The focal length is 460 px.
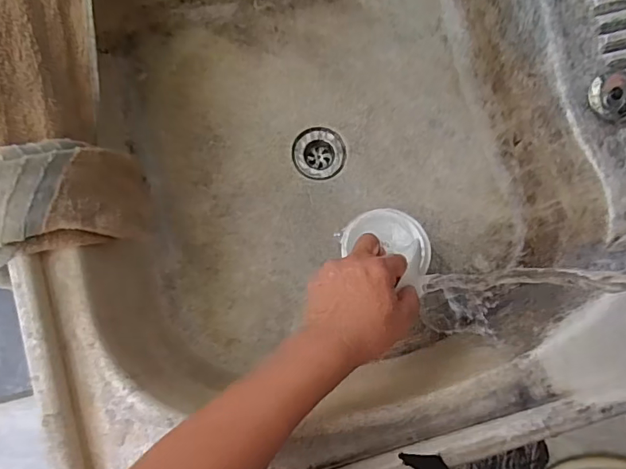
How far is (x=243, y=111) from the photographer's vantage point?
1.942 feet

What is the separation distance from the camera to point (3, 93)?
0.367 metres

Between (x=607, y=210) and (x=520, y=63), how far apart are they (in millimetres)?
191

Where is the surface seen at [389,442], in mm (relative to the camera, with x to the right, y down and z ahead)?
(59, 159, 348)

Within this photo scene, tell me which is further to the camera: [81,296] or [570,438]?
[570,438]

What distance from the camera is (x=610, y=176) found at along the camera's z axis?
423 millimetres

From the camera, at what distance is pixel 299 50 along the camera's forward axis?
0.606m

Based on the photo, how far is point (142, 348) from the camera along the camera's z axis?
1.343 feet

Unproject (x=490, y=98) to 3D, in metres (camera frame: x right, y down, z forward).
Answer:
(0.220, -0.169, 0.565)

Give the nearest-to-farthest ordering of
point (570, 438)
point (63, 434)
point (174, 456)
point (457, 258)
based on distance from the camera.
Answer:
point (174, 456) → point (63, 434) → point (457, 258) → point (570, 438)

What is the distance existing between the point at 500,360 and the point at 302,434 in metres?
0.172

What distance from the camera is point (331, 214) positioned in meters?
0.577

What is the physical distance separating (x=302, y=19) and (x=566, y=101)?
1.124ft

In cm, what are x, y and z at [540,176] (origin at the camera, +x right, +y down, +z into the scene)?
(25.5, -6.5, 50.9)

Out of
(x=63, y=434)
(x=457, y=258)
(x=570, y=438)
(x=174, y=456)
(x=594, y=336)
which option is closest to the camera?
(x=174, y=456)

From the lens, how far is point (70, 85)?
41.4cm

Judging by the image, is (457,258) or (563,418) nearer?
(563,418)

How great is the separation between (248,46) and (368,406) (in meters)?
0.466

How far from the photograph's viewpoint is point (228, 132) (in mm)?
587

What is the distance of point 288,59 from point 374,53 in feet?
0.378

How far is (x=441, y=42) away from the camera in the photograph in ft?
1.953

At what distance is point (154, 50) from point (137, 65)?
3.1 cm

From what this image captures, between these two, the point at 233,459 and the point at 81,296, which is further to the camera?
the point at 81,296
